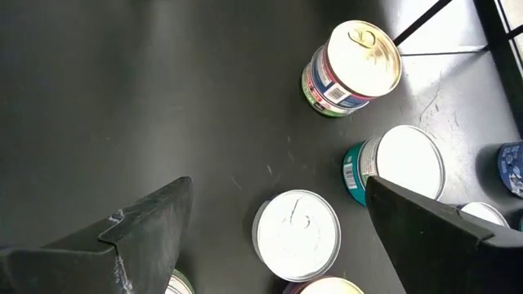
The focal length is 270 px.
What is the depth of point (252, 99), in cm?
31.6
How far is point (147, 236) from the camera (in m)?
0.071
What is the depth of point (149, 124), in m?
0.283
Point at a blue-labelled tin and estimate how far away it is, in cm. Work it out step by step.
Position in the image: (511, 150)
Edges: (510, 143), (510, 189)
Size in the image = 189 - 143 = 46 px
True size ≈ 6.5 cm
Depth = focal length × true size / size in the image = 270 × 6.5 / 46 = 38.2 cm
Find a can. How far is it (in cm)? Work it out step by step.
Position in the image: (297, 232)
Edges: (277, 196), (317, 276)
Size in the image = √((317 - 277)² + (276 - 196)²) = 89 px
True size ≈ 8.5 cm
Depth = focal length × true size / size in the image = 270 × 8.5 / 89 = 25.8 cm
